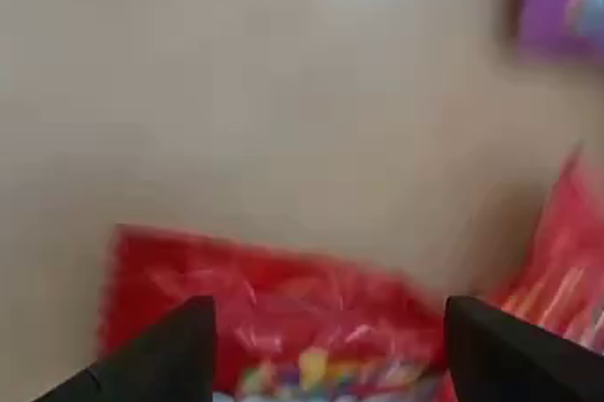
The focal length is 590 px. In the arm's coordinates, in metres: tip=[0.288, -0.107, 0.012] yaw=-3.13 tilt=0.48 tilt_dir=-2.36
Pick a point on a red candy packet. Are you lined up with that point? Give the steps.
Red candy packet: pixel (289, 388)
Spot straight below the gripper: (307, 316)
Offset right in the image: about -0.002 m
Offset up in the image: about -0.015 m
Image right, in the arm's axes = (cos(yaw), sin(yaw)) = (cos(-3.13), sin(-3.13)) = (-1.000, -0.012)
Image up, in the arm's axes = (-sin(yaw), cos(yaw)) = (0.012, -1.000)
Move = offset right * image right + offset up * image up = -0.002 * (-1.000, -0.012) + (-0.015) * (0.012, -1.000) = (0.002, 0.015) m
New position = tip + move = (0.288, -0.107) + (0.002, 0.015) = (0.290, -0.092) m
Length of the move = sqrt(0.002^2 + 0.015^2) = 0.015 m
Lined up (within 0.02 m)? 0.015 < 0.02, so yes
